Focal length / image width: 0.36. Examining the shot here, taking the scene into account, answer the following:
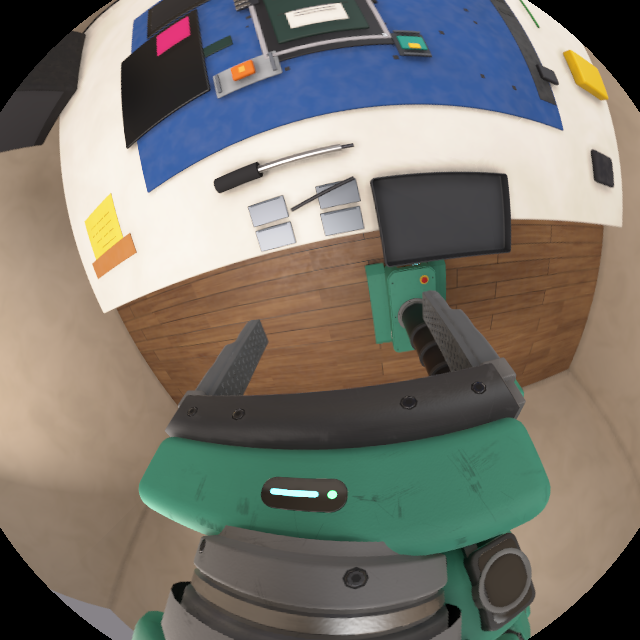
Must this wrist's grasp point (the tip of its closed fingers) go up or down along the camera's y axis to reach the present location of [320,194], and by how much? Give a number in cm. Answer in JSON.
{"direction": "up", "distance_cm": 29.2}

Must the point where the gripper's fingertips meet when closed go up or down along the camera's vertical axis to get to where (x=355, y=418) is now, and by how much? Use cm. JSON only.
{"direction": "down", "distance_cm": 2.6}

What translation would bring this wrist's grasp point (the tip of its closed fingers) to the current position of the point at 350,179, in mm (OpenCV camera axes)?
(56, -320, 303)

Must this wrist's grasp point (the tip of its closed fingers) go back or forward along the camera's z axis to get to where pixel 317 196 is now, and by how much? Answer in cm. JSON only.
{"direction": "forward", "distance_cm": 33.5}

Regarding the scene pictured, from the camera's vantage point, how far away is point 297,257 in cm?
133.0

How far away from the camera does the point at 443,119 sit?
1.160 feet

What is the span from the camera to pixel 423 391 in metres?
0.056

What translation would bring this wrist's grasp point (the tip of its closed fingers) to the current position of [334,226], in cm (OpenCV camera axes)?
(2.2, -22.7, 37.8)

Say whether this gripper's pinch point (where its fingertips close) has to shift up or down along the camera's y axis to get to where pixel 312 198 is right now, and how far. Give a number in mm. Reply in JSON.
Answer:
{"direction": "up", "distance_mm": 285}

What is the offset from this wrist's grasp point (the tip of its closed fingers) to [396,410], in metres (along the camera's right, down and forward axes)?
(0.006, 0.024, -0.098)

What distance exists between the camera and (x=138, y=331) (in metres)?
1.798

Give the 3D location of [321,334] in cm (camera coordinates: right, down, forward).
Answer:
(1.0, 10.0, 158.4)

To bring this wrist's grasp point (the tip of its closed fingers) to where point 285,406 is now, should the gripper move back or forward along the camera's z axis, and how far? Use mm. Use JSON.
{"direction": "back", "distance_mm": 88}

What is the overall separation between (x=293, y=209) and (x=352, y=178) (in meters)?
0.160

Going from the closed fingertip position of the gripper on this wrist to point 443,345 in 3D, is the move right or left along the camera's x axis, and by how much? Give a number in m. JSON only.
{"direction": "right", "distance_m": 0.051}

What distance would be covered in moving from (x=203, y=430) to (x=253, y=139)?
2.049 ft

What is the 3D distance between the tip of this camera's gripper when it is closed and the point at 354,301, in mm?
1306

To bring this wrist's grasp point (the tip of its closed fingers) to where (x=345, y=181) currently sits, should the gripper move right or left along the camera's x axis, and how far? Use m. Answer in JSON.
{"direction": "right", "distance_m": 0.045}

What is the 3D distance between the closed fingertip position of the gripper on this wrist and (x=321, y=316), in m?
1.362
